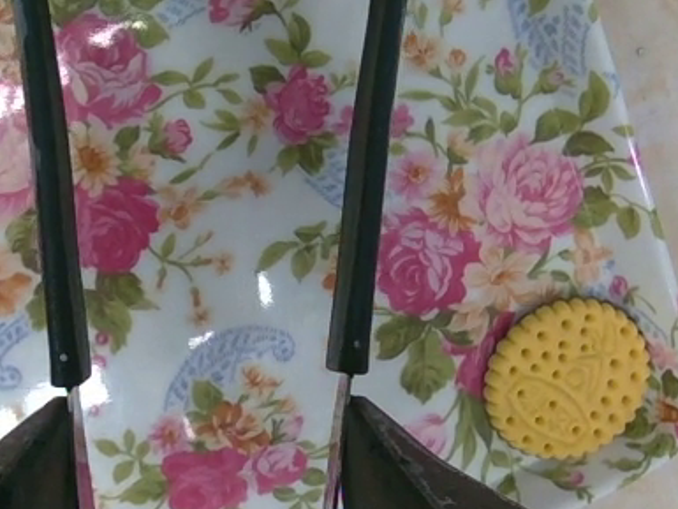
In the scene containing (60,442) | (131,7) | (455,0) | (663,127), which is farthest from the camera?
(663,127)

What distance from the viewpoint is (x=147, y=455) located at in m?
0.206

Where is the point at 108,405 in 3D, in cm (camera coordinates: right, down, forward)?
(-6.3, 4.1, 20.0)

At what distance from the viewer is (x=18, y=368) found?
19.1cm

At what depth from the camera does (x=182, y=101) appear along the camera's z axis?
0.187 m

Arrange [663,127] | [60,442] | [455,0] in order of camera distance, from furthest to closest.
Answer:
[663,127]
[455,0]
[60,442]

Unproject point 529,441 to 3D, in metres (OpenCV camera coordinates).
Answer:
(0.054, 0.055, 0.228)

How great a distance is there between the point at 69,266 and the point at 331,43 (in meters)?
0.096

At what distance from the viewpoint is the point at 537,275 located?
22.3cm

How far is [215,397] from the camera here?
0.679ft

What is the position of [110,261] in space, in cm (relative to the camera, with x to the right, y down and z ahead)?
(-5.9, 0.2, 19.1)

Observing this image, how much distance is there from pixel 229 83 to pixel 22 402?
0.328 ft

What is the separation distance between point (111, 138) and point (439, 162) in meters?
0.085

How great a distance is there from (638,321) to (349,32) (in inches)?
4.59

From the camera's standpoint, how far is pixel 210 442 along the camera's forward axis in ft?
0.688

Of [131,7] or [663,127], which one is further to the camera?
[663,127]

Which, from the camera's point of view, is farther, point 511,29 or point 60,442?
point 511,29

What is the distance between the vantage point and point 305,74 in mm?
193

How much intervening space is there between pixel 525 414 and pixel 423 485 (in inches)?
5.26

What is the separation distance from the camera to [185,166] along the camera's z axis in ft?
0.626

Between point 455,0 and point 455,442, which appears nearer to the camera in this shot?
point 455,0

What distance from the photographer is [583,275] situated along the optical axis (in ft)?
0.745

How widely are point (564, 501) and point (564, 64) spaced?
0.402ft
